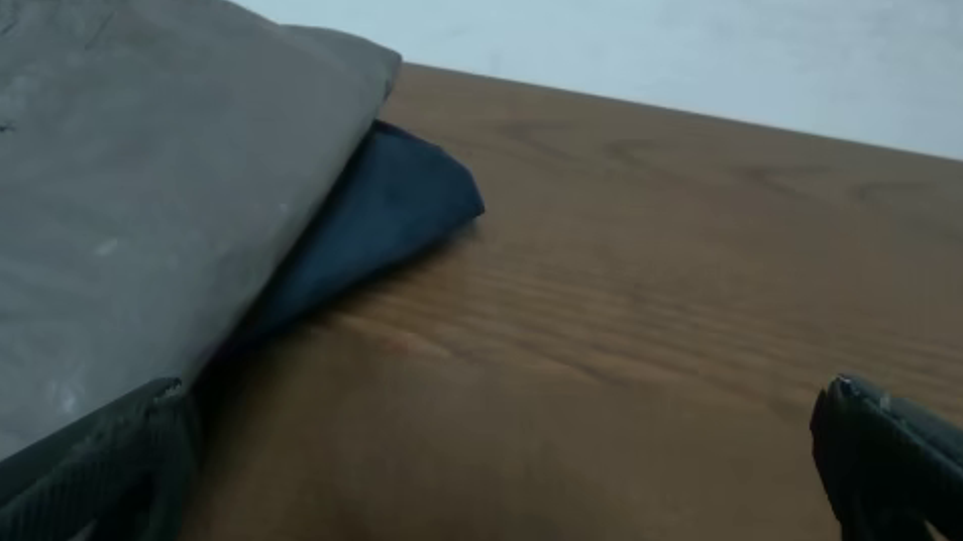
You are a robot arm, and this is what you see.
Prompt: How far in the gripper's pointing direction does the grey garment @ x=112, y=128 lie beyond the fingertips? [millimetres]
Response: 160 millimetres along the approach axis.

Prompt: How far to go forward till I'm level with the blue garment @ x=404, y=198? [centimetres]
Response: Looks like 23.1 centimetres.

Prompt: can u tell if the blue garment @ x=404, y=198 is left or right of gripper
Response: Confirmed: left.

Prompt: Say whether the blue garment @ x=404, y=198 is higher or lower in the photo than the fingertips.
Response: The blue garment @ x=404, y=198 is higher in the photo.

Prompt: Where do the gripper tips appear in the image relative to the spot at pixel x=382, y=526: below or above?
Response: In the image, the gripper tips are above the spot at pixel x=382, y=526.

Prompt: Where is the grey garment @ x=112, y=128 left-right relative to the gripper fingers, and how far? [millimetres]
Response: 151 millimetres to the left, more or less.

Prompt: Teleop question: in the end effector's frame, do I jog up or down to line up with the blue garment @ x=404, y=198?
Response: Shift down.

